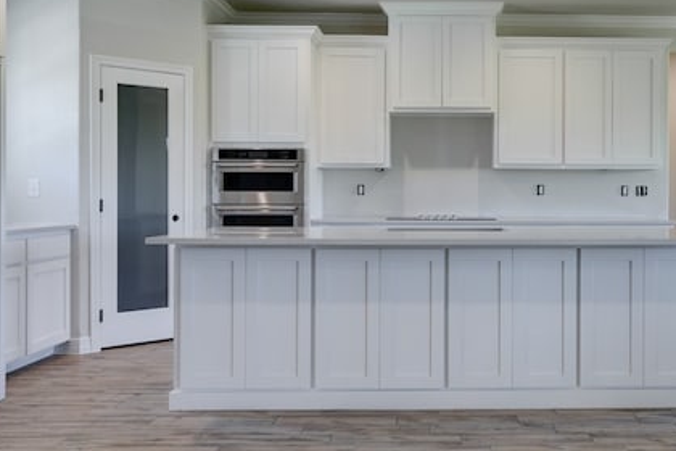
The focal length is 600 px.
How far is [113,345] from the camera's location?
4.59 metres

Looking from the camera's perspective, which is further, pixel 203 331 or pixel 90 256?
pixel 90 256

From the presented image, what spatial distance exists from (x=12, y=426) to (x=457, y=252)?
235 centimetres

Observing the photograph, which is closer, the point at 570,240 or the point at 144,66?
the point at 570,240

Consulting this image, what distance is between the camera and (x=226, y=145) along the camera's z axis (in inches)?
195

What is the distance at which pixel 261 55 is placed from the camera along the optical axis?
4879mm

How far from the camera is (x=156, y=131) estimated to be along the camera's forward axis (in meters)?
4.64

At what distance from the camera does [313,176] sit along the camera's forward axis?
5.07 meters

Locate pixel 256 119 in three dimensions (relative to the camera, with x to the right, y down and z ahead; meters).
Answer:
(-0.65, -0.85, 4.90)

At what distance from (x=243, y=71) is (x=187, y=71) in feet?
1.45

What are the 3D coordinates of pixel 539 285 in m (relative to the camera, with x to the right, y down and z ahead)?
(1.05, 0.31, 3.07)

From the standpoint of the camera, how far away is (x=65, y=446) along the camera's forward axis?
2925 millimetres

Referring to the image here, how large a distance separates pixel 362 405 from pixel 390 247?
2.70 ft

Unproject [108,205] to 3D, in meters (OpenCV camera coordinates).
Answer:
(-1.62, -0.15, 4.49)

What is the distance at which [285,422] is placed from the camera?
3.06 meters

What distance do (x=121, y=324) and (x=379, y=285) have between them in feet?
7.70

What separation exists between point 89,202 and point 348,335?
2306 millimetres

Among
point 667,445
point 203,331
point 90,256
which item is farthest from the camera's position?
point 90,256

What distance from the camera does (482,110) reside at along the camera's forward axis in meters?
4.90

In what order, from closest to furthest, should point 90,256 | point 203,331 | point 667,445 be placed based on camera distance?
point 667,445 < point 203,331 < point 90,256

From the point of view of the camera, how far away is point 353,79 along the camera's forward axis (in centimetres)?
507

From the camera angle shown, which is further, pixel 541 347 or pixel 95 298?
pixel 95 298

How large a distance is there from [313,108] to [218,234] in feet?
6.69
